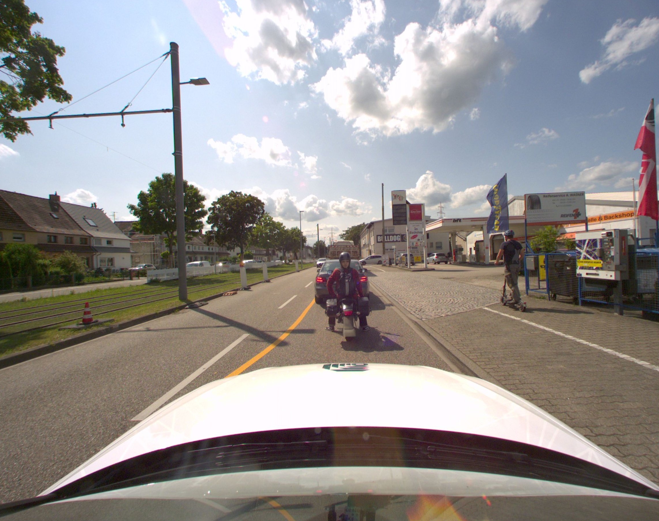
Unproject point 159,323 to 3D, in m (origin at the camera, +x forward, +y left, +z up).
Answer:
(7.63, 4.50, -1.64)

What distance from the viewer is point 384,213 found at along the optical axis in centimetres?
3700

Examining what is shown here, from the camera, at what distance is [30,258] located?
22.2 meters

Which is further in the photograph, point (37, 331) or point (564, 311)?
point (37, 331)

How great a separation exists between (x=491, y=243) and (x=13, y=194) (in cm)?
6186

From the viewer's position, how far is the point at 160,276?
2345 centimetres

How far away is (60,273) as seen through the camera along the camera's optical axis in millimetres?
24351

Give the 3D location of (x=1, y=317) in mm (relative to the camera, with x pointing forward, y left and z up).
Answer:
(9936, 11063, -1880)

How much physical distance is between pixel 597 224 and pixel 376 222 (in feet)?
100

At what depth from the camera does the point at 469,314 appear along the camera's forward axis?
6.56 meters

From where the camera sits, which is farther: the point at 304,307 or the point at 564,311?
the point at 304,307

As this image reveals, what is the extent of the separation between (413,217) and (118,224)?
5458 centimetres

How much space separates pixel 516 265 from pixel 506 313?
1170mm

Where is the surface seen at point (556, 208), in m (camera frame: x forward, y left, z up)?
(8.52, -7.22, 1.64)

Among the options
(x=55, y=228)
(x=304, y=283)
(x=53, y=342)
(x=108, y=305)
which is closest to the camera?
(x=53, y=342)

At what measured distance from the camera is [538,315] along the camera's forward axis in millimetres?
5932

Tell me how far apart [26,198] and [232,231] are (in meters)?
23.4

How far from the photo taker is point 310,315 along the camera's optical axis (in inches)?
294

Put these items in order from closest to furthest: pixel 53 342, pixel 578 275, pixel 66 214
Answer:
pixel 53 342 < pixel 578 275 < pixel 66 214

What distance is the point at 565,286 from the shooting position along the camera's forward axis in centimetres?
703

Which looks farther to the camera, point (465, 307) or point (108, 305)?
point (108, 305)

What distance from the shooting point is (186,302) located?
10.5 m

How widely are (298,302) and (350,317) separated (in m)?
5.21
